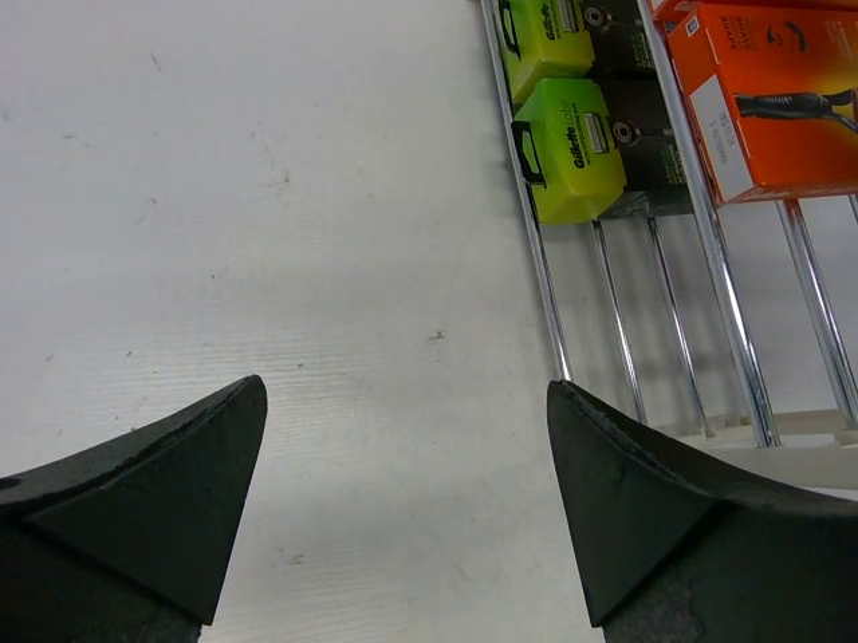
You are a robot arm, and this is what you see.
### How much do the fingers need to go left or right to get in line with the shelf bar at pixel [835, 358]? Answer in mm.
210 millimetres to the right

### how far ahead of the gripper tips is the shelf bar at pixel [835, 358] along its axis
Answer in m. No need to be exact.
0.08 metres

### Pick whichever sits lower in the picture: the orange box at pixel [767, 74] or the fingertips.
the fingertips

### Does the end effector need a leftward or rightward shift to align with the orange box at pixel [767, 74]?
right

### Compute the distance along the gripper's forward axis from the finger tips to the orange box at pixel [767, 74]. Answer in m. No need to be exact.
0.18 metres

